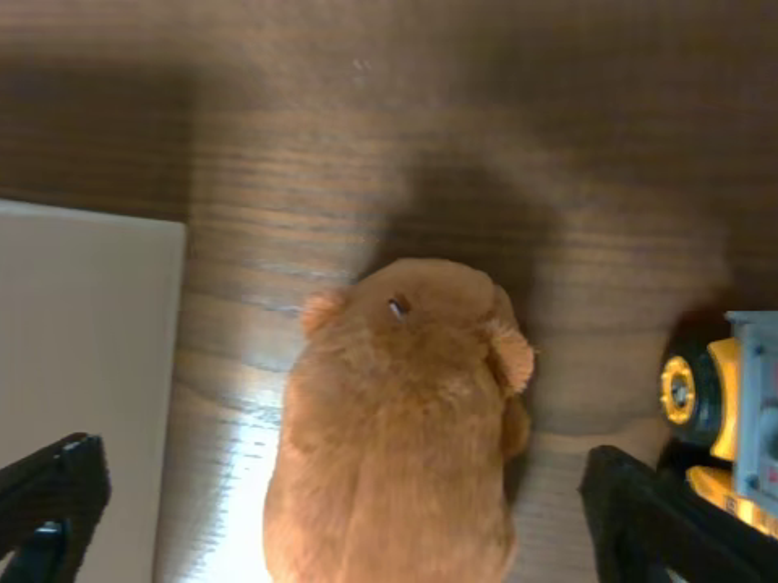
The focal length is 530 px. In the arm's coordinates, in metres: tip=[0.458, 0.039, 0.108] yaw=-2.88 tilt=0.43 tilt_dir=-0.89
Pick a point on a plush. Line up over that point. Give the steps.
Plush: at (404, 428)
Where the gripper would land: (370, 417)
Gap right in the image ~ 0.009 m
Gap up in the image ~ -0.002 m
Image right, in the arm's axes = (cos(yaw), sin(yaw)) = (cos(-2.88), sin(-2.88)) = (-0.966, -0.259)
Image up, in the arm's axes = (-sin(yaw), cos(yaw)) = (0.259, -0.966)
Move = gap right * image right + gap up * image up = 0.009 * (-0.966, -0.259) + (-0.002) * (0.259, -0.966) = (-0.009, 0.000) m
Target = tip + move = (0.458, 0.039) + (-0.009, 0.000) = (0.449, 0.039) m
Length of the move = sqrt((-0.009)**2 + 0.000**2) = 0.009 m
Lined up to begin with (within 0.02 m)? 0.009 < 0.02, so yes
